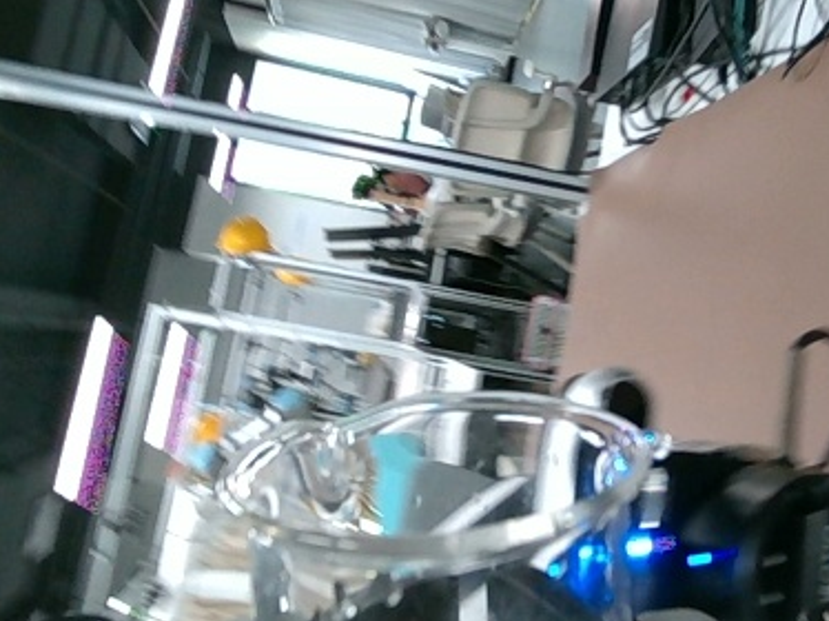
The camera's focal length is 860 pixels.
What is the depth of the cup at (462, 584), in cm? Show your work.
Physical size ~ 4.3 cm
Opposite edges: (256, 584), (628, 584)
Apparent size = 628 - 256 = 372 px
Distance = focal length * physical size / apparent size = 860 * 4.3 / 372 = 9.9 cm
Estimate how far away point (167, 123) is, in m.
1.233
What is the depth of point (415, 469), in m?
0.136
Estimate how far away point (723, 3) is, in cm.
85.4
